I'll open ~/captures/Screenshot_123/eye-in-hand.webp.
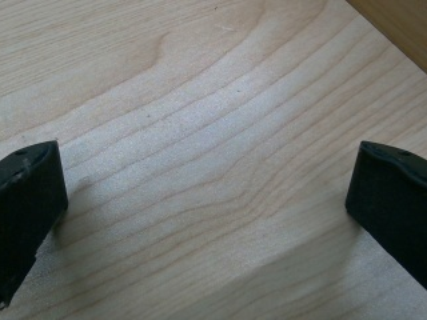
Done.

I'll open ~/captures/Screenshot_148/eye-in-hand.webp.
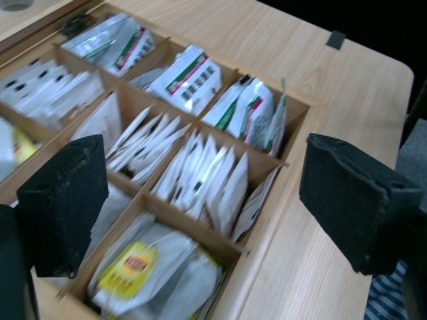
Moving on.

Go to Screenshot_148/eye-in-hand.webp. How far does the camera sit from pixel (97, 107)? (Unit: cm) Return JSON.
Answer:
{"estimate_cm": 21}
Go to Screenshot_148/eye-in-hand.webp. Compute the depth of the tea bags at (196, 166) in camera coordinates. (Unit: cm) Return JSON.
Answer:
{"estimate_cm": 19}
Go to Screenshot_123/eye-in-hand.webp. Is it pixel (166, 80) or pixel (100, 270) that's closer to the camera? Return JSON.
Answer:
{"estimate": "pixel (100, 270)"}
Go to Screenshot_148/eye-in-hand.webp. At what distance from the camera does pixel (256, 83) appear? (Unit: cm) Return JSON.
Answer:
{"estimate_cm": 24}
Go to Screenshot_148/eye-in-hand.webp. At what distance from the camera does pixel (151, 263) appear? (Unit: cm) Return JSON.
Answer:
{"estimate_cm": 16}
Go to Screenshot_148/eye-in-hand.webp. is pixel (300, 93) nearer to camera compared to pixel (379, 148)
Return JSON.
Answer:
{"estimate": true}
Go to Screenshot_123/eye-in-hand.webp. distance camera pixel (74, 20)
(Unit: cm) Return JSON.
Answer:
{"estimate_cm": 12}
